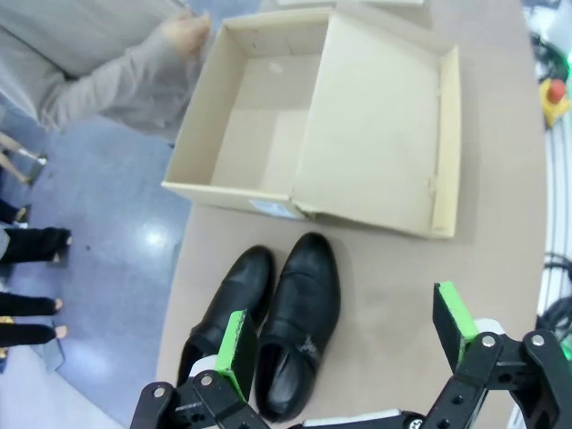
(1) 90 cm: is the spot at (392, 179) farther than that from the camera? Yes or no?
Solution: No
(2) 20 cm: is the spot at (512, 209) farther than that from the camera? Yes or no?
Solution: Yes
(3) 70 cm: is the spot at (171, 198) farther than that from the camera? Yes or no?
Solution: Yes
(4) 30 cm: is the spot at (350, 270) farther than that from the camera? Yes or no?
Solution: Yes
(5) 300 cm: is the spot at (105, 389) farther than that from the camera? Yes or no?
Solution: No
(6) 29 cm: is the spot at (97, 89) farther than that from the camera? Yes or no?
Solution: Yes
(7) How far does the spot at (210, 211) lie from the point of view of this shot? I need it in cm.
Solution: 57.6 cm
